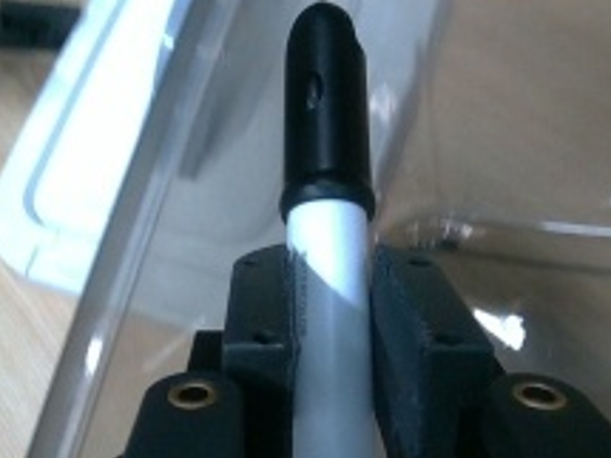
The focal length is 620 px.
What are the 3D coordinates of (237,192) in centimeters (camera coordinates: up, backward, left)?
(1.5, -25.4, 2.8)

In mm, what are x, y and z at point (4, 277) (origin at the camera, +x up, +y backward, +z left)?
(-22, -271, 136)

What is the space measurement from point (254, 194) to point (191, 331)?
0.060 m

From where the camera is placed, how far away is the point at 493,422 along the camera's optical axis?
0.069 m

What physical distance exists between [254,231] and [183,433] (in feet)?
0.600

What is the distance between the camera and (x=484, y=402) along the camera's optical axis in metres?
0.073

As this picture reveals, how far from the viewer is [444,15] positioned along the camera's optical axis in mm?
274

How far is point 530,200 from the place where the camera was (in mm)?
232

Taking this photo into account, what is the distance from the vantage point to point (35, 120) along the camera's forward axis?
0.967ft

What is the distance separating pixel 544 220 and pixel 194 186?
0.449ft

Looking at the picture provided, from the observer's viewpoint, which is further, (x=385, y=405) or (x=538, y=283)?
(x=538, y=283)

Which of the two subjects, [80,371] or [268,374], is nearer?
[268,374]

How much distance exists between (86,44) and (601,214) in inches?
9.68

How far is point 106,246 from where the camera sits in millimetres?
111

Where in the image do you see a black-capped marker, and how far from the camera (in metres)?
[328,231], 0.105 metres

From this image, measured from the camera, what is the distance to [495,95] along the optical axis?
253 millimetres

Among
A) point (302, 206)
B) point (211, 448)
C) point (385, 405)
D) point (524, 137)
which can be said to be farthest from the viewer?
point (524, 137)

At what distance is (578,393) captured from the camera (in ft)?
0.240
